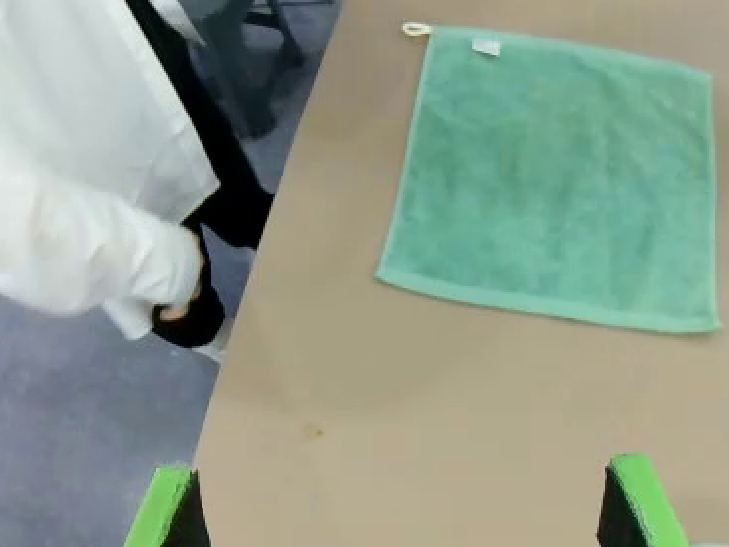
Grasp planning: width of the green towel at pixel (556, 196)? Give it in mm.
334 mm.
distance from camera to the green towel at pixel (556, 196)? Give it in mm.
726 mm.
